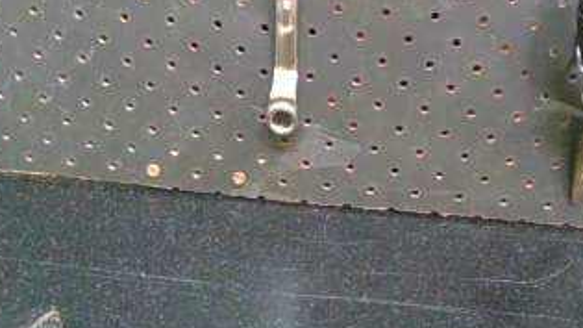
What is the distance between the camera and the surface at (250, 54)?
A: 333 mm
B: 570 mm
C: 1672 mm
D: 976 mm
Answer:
A
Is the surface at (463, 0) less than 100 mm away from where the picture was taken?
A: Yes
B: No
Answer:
B
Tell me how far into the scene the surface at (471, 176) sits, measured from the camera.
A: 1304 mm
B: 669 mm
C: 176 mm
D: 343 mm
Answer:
D
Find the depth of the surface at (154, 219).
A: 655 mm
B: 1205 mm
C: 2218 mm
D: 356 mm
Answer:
D
